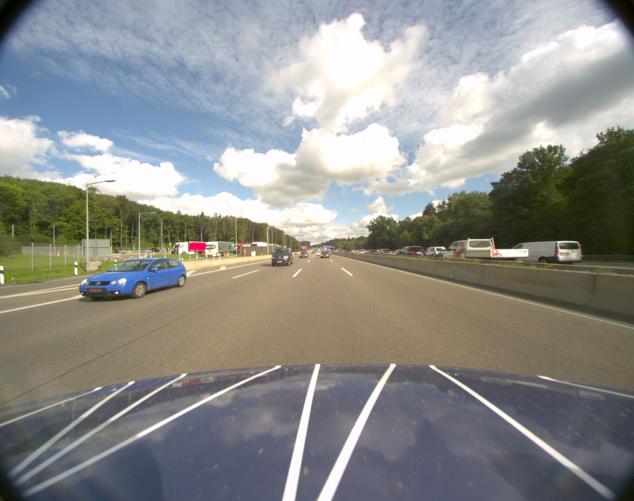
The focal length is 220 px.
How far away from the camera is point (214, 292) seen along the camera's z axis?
956cm

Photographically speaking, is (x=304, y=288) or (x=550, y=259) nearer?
(x=304, y=288)

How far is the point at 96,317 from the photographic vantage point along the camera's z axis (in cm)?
613

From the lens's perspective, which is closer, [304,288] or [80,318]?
[80,318]

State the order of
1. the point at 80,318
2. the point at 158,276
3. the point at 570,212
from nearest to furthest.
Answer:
the point at 80,318 < the point at 158,276 < the point at 570,212

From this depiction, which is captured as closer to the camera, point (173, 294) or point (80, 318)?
point (80, 318)

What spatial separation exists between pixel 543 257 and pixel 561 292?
15.3m

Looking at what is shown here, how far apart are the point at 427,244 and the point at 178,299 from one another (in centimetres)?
7744

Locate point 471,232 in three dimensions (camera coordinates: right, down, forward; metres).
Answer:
(34.43, -4.66, 49.99)

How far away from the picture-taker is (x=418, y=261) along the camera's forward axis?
14.4 m

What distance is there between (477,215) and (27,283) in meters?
70.1

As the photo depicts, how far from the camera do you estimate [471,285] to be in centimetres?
906

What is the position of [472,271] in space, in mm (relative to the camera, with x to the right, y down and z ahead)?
(6441, 782, 9316)

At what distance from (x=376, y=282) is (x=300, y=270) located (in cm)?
870

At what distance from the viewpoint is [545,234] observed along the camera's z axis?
3414 centimetres

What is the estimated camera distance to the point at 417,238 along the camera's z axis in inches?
2977

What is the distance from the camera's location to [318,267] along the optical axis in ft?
69.3

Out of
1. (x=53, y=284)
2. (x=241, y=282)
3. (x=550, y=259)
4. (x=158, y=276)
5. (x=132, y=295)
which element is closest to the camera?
(x=132, y=295)

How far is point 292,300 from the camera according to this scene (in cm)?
761

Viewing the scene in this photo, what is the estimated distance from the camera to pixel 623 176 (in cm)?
2819

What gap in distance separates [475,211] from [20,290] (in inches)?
2721

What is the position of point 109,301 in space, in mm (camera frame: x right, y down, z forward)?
(-7719, 1785, 8231)

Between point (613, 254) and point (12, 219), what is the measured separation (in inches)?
5821
